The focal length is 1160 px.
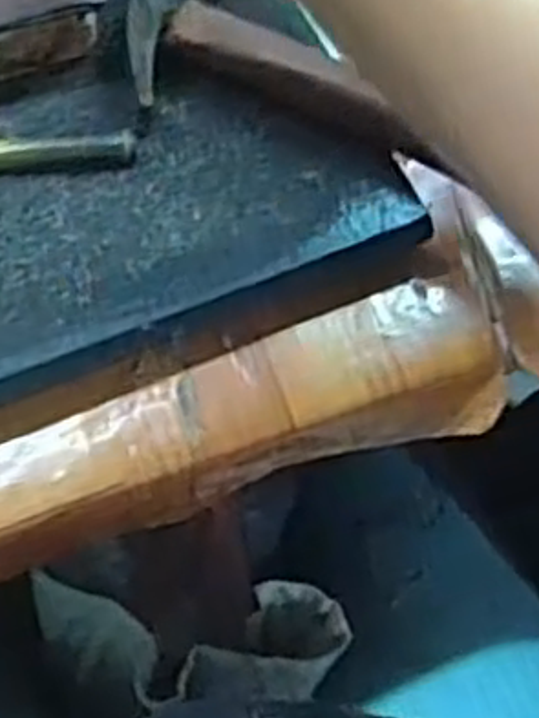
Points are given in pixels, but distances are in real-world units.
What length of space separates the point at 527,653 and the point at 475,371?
220mm

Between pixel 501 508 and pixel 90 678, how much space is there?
0.286 m

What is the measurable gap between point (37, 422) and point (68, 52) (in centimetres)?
16.0

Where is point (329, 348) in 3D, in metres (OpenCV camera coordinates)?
(0.024, -0.005, 0.484)

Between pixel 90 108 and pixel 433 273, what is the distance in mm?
161

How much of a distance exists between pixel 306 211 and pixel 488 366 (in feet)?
0.334

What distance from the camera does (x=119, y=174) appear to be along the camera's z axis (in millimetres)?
474

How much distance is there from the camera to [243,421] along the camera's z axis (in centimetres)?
46.8

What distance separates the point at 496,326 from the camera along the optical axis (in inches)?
19.68

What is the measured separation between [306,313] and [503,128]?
14.5 cm

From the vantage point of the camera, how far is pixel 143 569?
60.3cm

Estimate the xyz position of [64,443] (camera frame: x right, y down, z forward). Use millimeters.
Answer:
(-81, 33, 453)

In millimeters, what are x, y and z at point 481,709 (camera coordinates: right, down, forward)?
(106, 178, 607)

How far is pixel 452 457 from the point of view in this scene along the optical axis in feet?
2.584

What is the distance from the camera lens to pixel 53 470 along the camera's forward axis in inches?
17.67

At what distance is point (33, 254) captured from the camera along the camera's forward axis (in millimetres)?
455

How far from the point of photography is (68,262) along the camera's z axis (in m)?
0.455

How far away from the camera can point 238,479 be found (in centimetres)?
48.5
